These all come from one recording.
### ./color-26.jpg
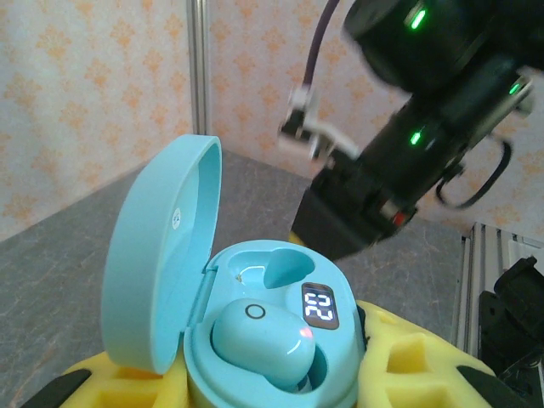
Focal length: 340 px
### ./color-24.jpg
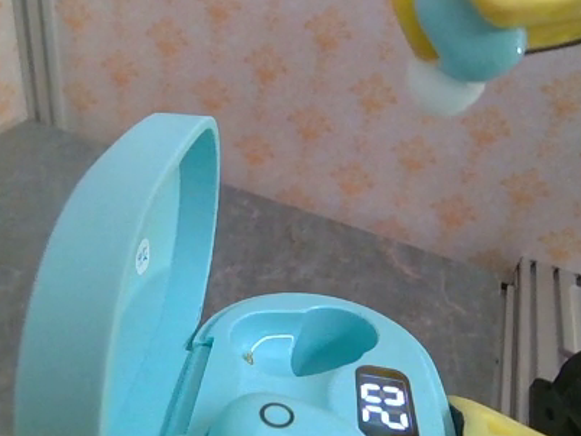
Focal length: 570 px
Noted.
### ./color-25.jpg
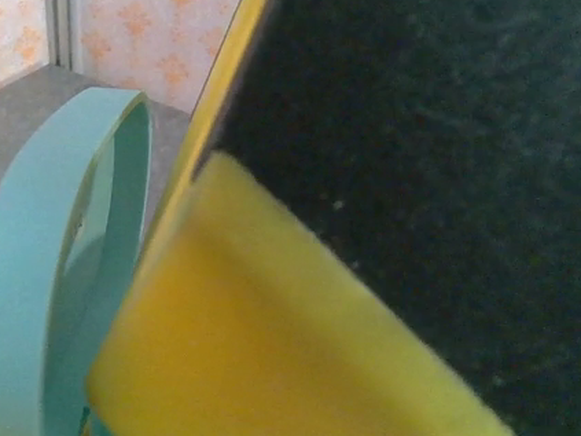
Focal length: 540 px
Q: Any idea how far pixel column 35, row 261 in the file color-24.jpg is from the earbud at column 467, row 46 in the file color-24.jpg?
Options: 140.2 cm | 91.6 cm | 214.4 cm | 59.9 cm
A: 59.9 cm
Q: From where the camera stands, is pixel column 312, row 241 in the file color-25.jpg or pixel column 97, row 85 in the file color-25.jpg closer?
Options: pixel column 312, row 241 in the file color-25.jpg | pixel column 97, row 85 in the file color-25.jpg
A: pixel column 312, row 241 in the file color-25.jpg
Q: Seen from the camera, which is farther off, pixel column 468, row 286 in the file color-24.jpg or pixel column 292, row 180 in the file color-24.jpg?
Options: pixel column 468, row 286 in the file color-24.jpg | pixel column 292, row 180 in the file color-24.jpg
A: pixel column 292, row 180 in the file color-24.jpg
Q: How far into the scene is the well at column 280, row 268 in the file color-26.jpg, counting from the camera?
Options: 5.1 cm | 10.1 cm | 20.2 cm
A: 10.1 cm
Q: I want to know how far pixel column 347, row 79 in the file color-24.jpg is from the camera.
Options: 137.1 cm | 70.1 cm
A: 70.1 cm
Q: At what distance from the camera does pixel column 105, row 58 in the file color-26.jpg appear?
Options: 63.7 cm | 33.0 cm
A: 63.7 cm
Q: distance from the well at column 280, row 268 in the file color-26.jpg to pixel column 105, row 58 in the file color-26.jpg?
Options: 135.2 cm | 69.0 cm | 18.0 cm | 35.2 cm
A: 69.0 cm
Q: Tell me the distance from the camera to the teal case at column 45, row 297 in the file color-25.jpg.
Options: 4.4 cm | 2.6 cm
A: 4.4 cm
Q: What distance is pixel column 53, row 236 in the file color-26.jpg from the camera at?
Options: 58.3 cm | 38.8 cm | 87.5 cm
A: 58.3 cm
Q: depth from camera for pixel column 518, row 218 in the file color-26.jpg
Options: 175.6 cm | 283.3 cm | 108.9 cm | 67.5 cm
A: 67.5 cm
